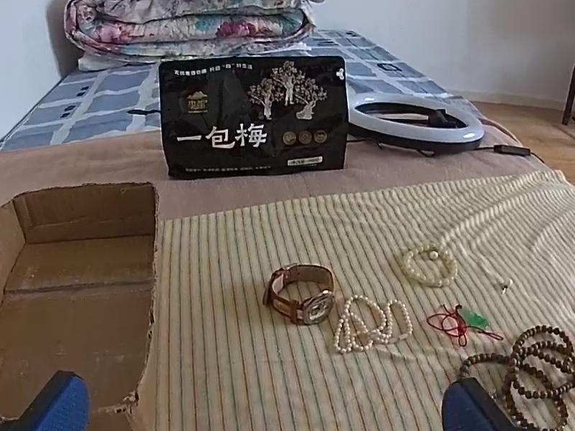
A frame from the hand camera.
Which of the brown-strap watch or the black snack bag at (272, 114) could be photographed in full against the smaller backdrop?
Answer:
the brown-strap watch
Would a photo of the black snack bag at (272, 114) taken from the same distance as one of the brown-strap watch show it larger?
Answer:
yes
